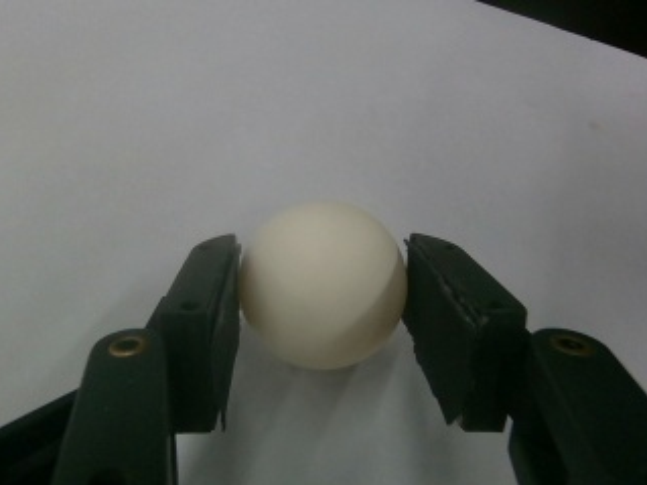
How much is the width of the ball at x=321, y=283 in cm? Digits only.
3.3
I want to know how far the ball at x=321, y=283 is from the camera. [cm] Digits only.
7.8
